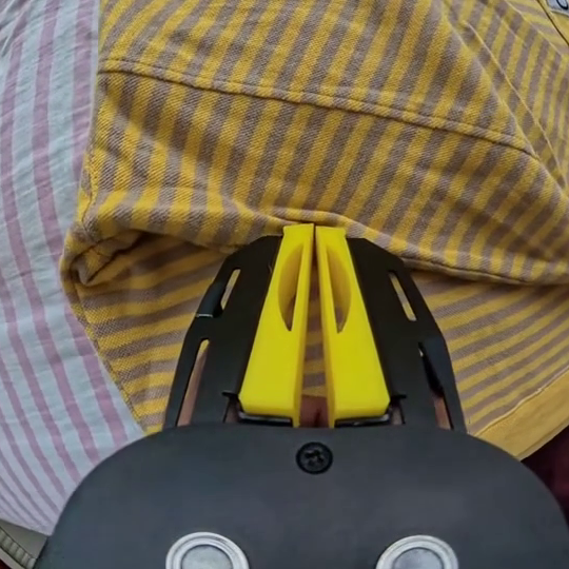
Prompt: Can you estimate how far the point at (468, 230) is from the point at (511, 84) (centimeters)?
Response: 12.5 cm

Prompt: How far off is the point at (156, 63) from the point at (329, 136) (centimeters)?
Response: 11.5 cm

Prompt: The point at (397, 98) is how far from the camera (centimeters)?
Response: 14.9 cm

